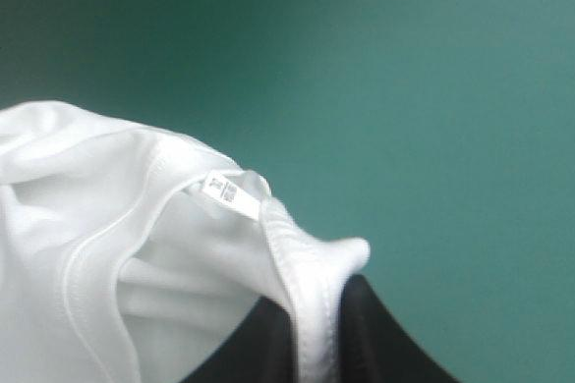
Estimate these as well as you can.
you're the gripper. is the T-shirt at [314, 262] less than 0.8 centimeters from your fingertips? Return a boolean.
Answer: false
